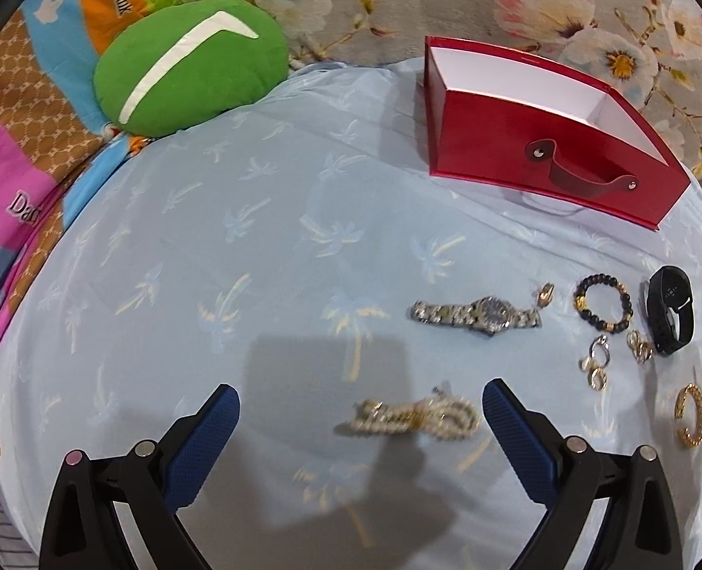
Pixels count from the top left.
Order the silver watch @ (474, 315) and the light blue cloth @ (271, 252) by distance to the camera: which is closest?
Should be the silver watch.

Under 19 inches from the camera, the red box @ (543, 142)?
yes

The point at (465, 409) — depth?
I'd estimate 14.2 centimetres.

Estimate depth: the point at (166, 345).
Depth: 17.4 centimetres.

